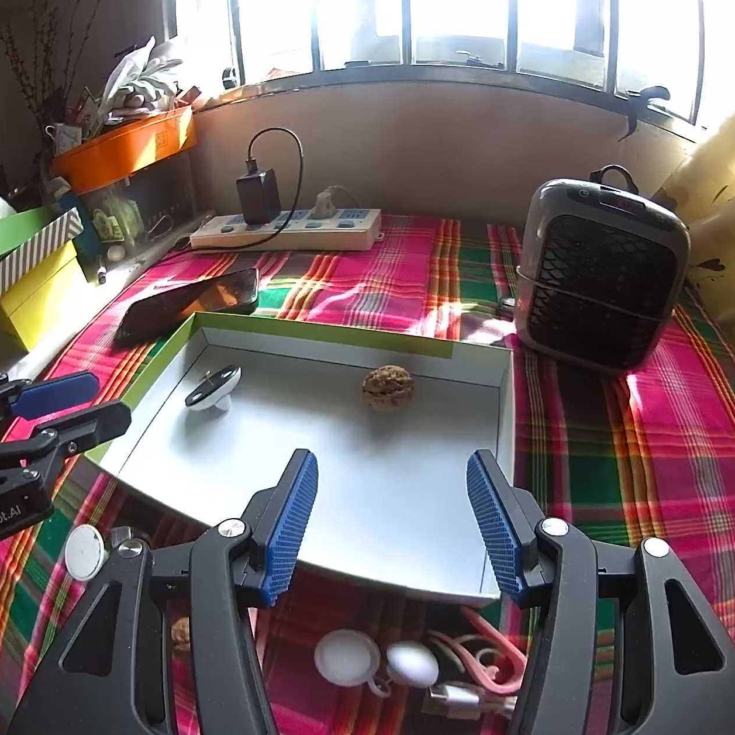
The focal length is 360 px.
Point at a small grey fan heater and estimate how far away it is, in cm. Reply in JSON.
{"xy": [604, 255], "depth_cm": 19.0}
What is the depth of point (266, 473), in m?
0.199
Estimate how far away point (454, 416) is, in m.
0.224
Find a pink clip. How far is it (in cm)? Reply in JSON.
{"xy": [503, 649], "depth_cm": 11.4}
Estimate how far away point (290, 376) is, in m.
0.253
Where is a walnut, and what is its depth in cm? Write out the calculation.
Location: (390, 385)
Edges: (362, 388), (413, 388)
Size in the image = 413 − 362 = 51 px
Actual size ≈ 3.1 cm
Distance from the camera = focal length × actual size ÷ size in the image = 360 × 3.1 ÷ 51 = 21.9 cm
